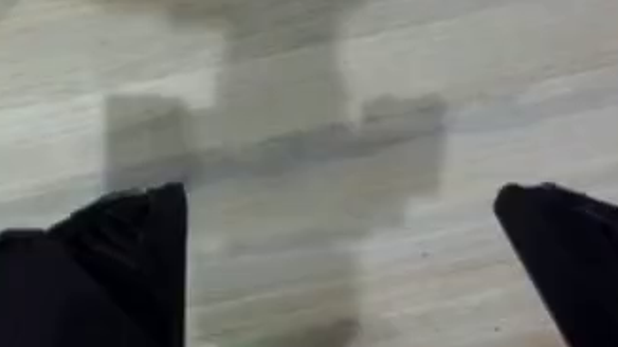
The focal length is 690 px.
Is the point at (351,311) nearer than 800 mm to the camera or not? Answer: yep
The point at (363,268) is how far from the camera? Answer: about 424 mm
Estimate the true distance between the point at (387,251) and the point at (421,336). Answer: about 59 mm
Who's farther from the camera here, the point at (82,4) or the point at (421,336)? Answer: the point at (421,336)
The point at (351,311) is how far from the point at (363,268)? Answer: about 28 mm
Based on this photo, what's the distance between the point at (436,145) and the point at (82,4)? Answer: about 217 mm
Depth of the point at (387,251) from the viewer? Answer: about 425 mm
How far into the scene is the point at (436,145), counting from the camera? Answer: about 416 mm
